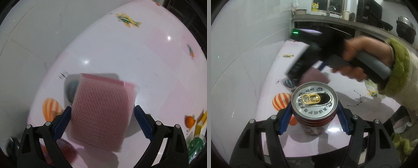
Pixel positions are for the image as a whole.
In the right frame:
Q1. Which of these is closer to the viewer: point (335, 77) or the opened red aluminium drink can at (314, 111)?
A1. The opened red aluminium drink can at (314, 111).

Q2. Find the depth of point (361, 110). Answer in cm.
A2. 17.8 centimetres.

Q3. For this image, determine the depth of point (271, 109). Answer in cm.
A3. 16.3 centimetres.

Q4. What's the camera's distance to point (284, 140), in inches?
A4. 4.7 inches.

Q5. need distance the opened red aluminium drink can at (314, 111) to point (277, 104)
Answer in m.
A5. 0.133 metres.

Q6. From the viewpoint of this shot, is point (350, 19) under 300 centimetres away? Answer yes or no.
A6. Yes.

